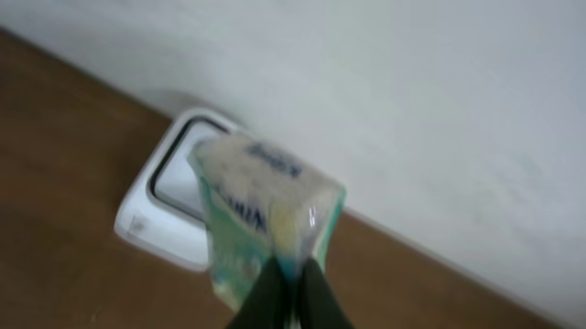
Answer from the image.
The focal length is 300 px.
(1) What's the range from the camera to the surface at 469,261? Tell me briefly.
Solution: The surface at 469,261 sits 438 mm from the camera.
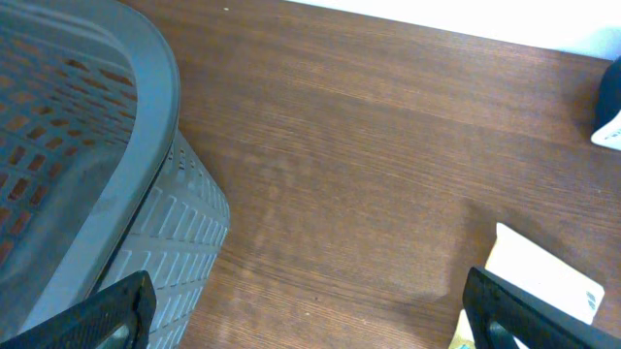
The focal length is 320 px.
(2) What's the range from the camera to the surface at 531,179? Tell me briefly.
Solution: The surface at 531,179 sits 410 mm from the camera.
